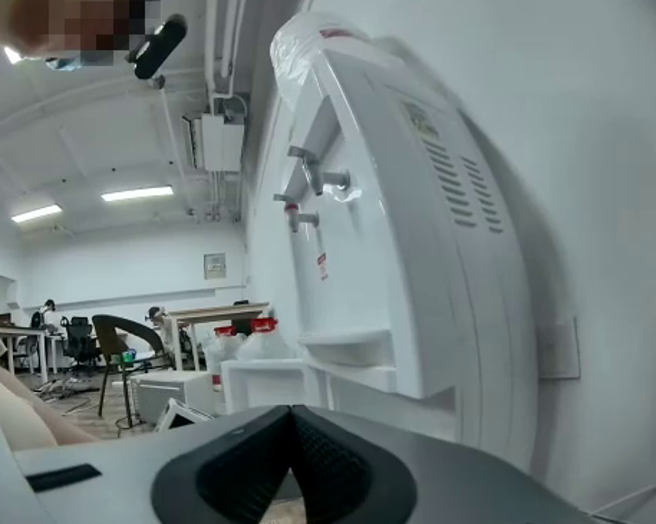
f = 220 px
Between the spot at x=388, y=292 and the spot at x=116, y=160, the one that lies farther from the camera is the spot at x=116, y=160.
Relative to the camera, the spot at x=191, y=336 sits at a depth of 2253 millimetres.
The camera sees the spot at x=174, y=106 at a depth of 2097 millimetres.
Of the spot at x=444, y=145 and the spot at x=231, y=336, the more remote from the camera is the spot at x=231, y=336.
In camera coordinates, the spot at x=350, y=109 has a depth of 217 millimetres.
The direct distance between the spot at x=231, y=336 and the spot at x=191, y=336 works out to 1616 millimetres.
